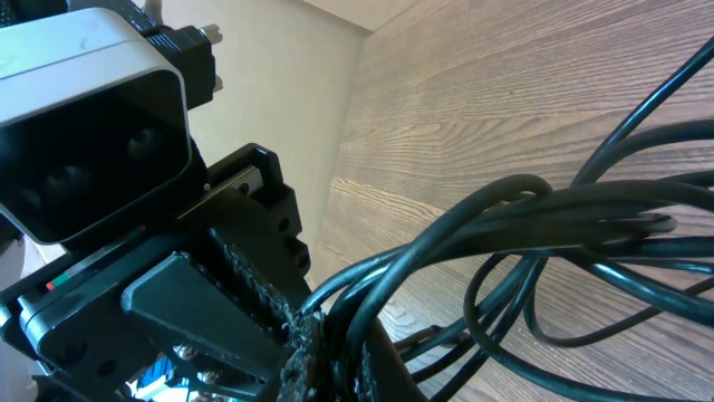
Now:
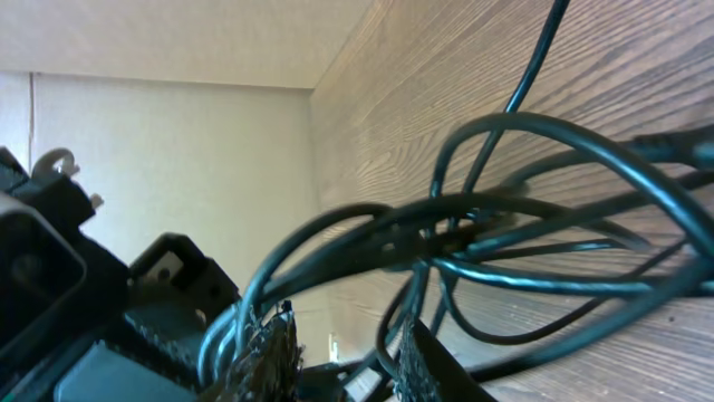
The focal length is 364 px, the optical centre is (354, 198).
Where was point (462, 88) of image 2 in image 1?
[557, 84]
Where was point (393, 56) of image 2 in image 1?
[484, 24]
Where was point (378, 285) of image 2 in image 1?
[375, 251]
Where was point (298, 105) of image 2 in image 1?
[350, 43]
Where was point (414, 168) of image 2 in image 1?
[463, 149]
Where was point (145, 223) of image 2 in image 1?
hidden
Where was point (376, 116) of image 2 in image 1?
[438, 83]
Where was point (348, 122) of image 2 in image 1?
[401, 78]
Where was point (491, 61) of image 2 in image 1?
[607, 66]
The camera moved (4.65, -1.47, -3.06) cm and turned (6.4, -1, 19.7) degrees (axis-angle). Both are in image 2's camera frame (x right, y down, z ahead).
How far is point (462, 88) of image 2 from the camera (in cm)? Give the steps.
Same point in image 1: (557, 84)
Lens distortion: small
Without the rotation = (557, 84) rotated by (-6.4, 1, -19.7) degrees = (515, 66)
Parallax in x = 515 - 462 = 53 px
Pixels from centre = 515 - 354 = 161 px
Depth = (focal length · move right - pixels from centre · move ahead) / parallax = (364 · 4.65 - 161 · (-3.06)) / 53 = (1692.6 - (-492.66)) / 53 = 2185.26 / 53 = 41.2 cm
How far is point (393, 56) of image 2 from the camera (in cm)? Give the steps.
Same point in image 1: (484, 24)
Lens distortion: small
Without the rotation = (484, 24) rotated by (-6.4, 1, -19.7) degrees = (428, 38)
Parallax in x = 428 - 393 = 35 px
Pixels from centre = 428 - 354 = 74 px
Depth = (focal length · move right - pixels from centre · move ahead) / parallax = (364 · 4.65 - 74 · (-3.06)) / 35 = (1692.6 - (-226.44)) / 35 = 1919.04 / 35 = 54.8 cm
